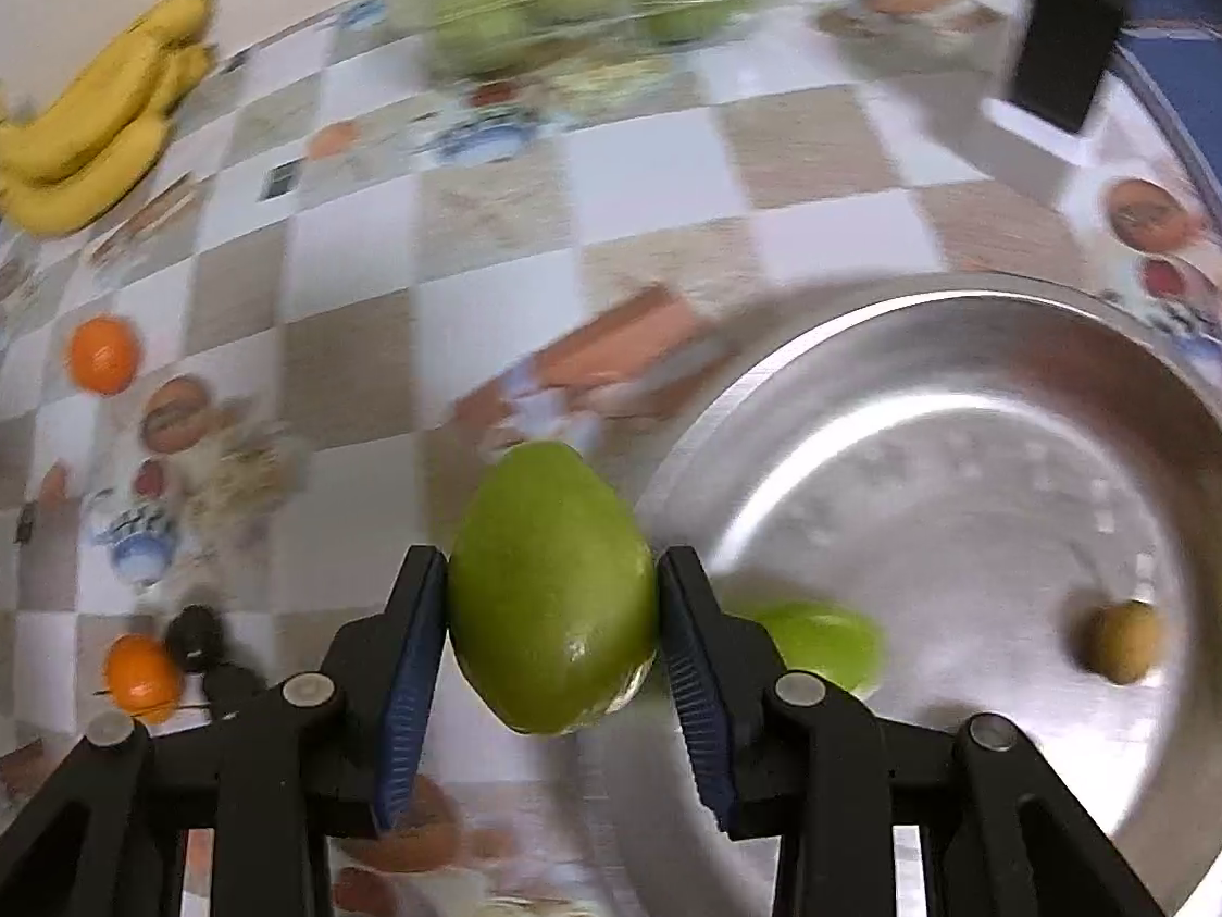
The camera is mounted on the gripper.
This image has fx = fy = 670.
Operator: camera to the big green mango at (555, 586) distance pls
Use metres.
Robot: Roughly 0.101m.
Operator: Across, is the big green mango at (555, 586) bigger than 0.02m?
Robot: yes
